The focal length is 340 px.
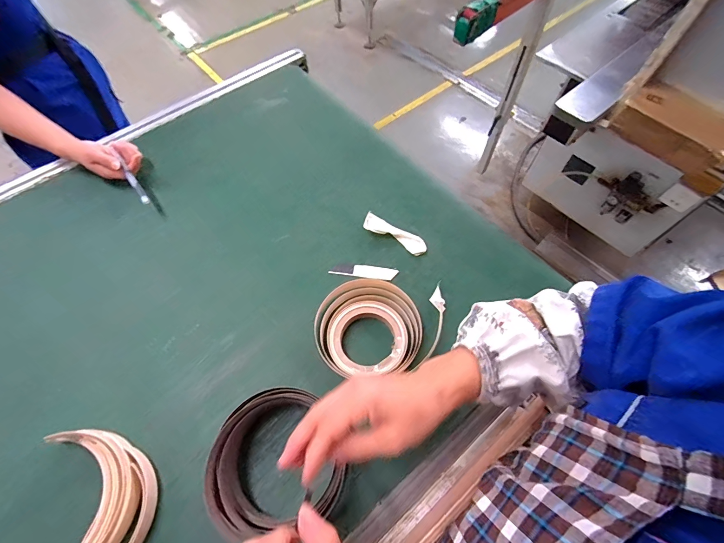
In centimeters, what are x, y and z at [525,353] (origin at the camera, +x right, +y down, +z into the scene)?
(14.3, 7.2, 29.9)

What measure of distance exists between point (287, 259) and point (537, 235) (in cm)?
155.6

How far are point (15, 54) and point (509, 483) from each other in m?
1.14

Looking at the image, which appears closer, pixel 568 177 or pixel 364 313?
pixel 364 313

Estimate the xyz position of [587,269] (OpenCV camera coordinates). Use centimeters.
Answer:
(107.1, -1.0, 162.3)

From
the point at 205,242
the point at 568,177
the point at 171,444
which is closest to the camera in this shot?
the point at 171,444

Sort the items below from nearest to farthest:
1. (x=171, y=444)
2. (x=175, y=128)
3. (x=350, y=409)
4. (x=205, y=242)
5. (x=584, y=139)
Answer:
(x=350, y=409) → (x=171, y=444) → (x=205, y=242) → (x=175, y=128) → (x=584, y=139)

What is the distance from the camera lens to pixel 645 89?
24.92 inches

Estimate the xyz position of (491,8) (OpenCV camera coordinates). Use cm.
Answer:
(32.6, -66.2, 86.0)

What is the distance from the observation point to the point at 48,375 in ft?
1.53

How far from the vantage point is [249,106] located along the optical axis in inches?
28.43

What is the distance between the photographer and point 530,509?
0.22m

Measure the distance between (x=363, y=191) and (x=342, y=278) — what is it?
0.17 m

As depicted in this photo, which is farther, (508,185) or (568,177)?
(508,185)

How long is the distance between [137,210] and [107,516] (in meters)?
0.46

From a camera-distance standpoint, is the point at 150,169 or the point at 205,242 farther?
the point at 150,169

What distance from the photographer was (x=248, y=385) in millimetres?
471

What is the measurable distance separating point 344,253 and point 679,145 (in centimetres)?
63.6

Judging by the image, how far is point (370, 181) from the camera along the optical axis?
61.2 cm

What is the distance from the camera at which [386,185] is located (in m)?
0.61

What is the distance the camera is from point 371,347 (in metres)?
0.48

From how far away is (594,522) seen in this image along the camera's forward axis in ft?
0.63

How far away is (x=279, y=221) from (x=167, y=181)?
24.7cm
